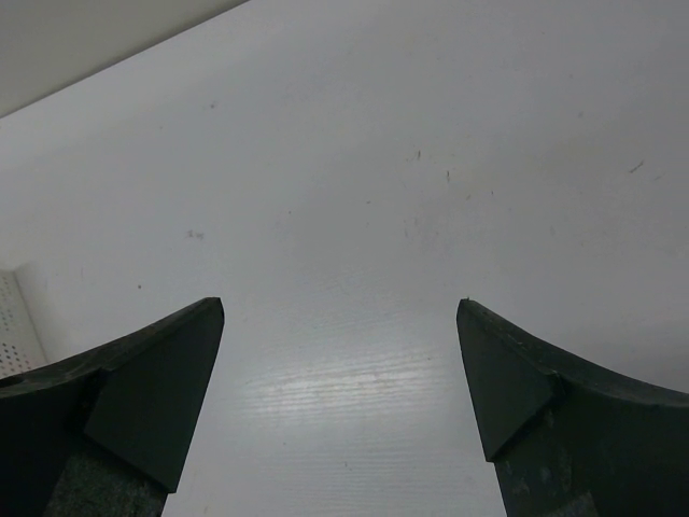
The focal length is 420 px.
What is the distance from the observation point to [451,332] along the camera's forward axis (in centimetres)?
35.0

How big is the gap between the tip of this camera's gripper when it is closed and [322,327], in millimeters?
248

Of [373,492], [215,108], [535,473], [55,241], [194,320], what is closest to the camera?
[535,473]

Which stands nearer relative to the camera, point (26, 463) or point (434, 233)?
point (26, 463)

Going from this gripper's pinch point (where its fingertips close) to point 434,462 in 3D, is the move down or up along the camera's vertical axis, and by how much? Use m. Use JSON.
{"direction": "down", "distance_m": 0.143}

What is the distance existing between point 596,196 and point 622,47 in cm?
14.0

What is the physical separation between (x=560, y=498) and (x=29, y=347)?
62.0 centimetres

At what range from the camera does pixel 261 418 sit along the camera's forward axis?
1.278 feet

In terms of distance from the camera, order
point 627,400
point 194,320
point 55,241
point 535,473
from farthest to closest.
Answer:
point 55,241 > point 194,320 > point 535,473 > point 627,400

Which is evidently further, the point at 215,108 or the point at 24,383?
the point at 215,108

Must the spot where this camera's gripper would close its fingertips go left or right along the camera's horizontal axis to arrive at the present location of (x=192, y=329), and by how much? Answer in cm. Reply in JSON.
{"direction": "left", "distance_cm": 4.2}

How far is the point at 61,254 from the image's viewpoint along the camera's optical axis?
54.9 cm

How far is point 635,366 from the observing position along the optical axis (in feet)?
0.98

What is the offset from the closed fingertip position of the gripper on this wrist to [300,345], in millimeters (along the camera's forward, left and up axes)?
(245, 44, -65)

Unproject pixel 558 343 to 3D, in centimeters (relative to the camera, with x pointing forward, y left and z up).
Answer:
(32.0, -15.6, -6.7)

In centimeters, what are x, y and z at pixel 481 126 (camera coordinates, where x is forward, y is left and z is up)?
(38.9, -11.8, 11.9)

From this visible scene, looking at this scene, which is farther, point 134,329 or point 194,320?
point 134,329

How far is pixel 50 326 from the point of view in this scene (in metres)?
0.52

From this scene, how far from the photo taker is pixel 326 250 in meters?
0.41

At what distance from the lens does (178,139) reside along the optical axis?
1.732ft

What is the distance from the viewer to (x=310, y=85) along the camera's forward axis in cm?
47.5

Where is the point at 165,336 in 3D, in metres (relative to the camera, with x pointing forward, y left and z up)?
(0.107, 0.048, -0.021)

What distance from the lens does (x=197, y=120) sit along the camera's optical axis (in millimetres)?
525

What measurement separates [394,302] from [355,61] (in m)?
0.27

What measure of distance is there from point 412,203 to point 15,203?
59.8 cm

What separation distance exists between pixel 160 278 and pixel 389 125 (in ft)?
0.99

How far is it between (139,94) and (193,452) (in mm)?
472
